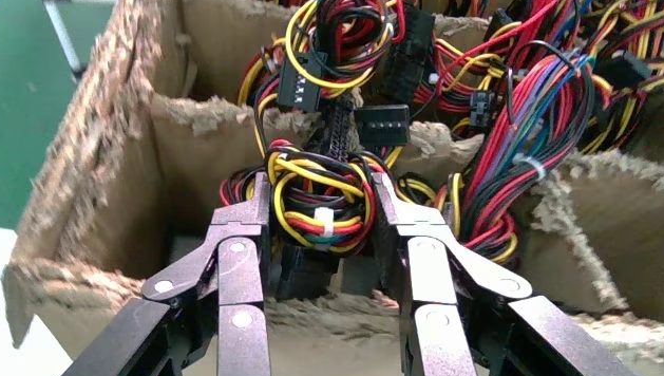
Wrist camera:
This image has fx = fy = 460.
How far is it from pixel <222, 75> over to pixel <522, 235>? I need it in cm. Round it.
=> 19
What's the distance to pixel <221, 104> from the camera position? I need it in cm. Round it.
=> 20
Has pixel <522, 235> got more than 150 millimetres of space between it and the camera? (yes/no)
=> Yes
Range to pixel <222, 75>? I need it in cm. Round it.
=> 28
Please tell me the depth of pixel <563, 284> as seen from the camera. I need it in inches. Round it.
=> 8
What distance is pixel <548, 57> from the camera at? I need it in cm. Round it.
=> 21
